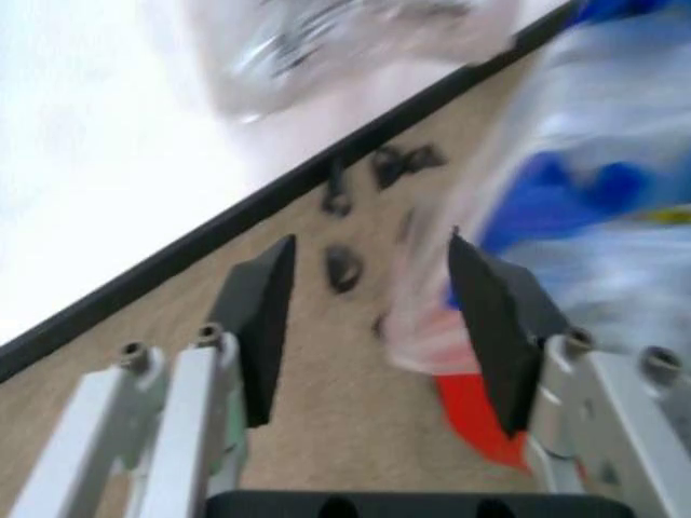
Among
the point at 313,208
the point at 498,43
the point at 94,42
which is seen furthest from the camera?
the point at 313,208

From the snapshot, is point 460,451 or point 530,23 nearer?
point 460,451

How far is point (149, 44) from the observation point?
33.7 centimetres

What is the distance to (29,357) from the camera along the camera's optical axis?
49.7cm

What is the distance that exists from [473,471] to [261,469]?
272 millimetres

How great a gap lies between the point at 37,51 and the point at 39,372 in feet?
1.243

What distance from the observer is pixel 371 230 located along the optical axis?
0.571 metres

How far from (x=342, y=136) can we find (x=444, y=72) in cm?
20.3

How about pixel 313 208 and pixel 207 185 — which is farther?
pixel 313 208

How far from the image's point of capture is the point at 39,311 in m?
0.462

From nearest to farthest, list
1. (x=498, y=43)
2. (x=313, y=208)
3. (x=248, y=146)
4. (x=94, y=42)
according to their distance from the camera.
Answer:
(x=94, y=42)
(x=498, y=43)
(x=248, y=146)
(x=313, y=208)

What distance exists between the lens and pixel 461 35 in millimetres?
382

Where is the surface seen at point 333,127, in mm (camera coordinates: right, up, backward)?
(-18, 151, -543)

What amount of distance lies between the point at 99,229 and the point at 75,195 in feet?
0.165

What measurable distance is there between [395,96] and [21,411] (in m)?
0.655

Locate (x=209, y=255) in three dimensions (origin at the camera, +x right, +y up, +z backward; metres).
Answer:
(-0.217, 0.002, -0.560)

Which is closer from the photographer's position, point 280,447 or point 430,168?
point 280,447

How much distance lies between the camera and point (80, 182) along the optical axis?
1.261ft

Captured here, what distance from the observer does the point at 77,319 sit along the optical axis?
19.67 inches

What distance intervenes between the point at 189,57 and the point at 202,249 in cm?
24.4

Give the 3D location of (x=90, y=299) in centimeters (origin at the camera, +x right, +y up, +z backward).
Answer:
(-36.4, -4.6, -49.4)

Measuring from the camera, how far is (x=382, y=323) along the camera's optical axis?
516 millimetres

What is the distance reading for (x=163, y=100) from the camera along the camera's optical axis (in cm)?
37.7
